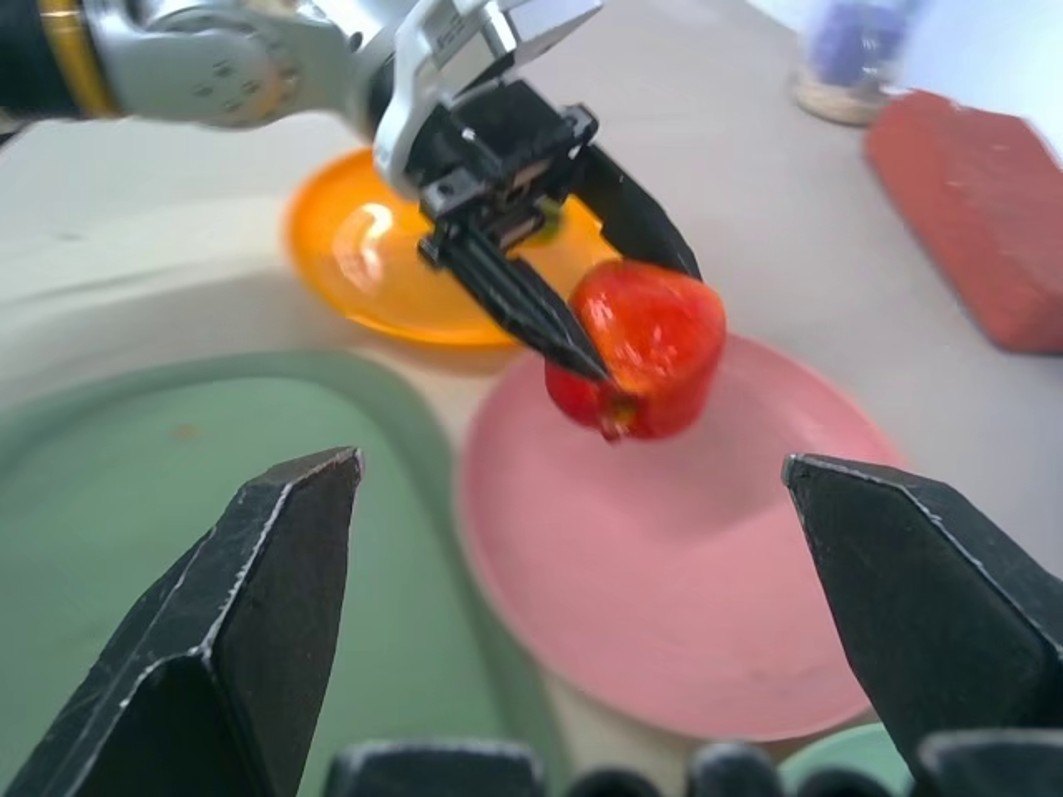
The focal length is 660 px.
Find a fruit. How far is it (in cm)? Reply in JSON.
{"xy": [655, 322], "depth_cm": 22.9}
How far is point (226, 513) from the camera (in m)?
0.07
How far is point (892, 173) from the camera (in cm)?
49.1
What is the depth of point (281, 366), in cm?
31.3
